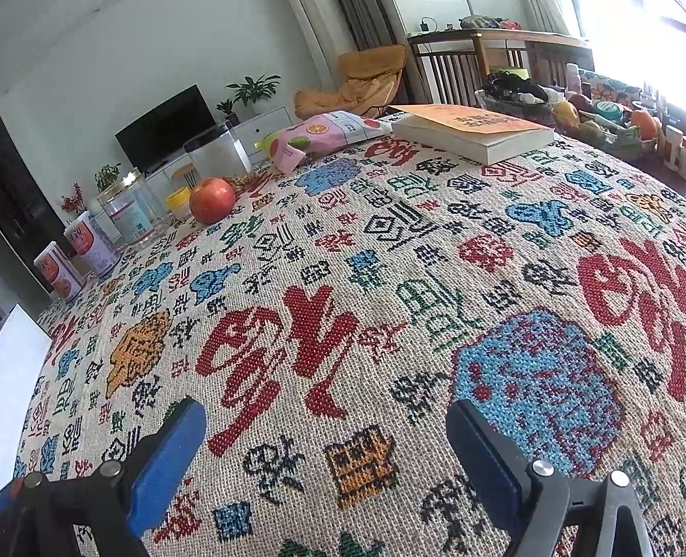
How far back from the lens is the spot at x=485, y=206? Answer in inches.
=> Somewhere near 10.0 inches.
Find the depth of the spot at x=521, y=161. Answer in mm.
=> Depth: 305 millimeters.
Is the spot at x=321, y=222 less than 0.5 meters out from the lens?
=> Yes.
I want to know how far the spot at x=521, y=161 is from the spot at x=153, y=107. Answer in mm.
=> roughly 2993 millimeters
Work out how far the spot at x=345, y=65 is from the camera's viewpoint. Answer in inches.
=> Roughly 80.2 inches.
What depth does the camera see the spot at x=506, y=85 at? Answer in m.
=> I'd estimate 0.603 meters.
